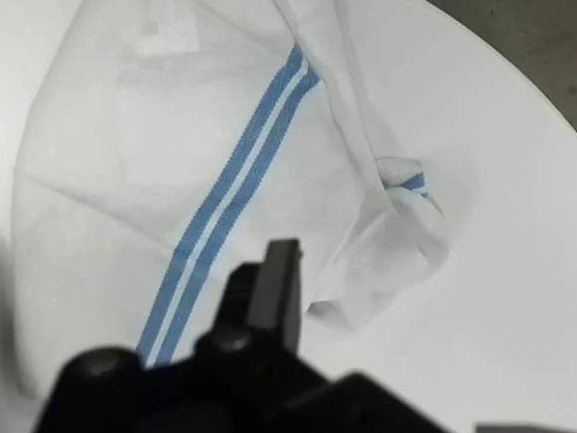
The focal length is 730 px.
Question: How far away from the viewer does pixel (26,192) sit?
Answer: 46.2 centimetres.

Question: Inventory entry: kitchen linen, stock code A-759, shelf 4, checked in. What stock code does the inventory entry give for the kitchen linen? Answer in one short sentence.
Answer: The stock code is A-759.

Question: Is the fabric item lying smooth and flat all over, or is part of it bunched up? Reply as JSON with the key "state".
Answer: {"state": "partly bunched up"}

Question: Is pixel (285,67) farther from the camera than pixel (255,346)? (Y/N)
Answer: Y.

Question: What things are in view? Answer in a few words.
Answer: A striped cloth, a white table and a black gripper.

Question: Please determine whether pixel (509,380) is closer to the camera than the cloth at (149,93). (Y/N)
Answer: N.

Question: Looking at this photo, what's the depth of pixel (44,394)?
Answer: 48.7 centimetres.

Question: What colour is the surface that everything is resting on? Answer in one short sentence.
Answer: The surface is white.

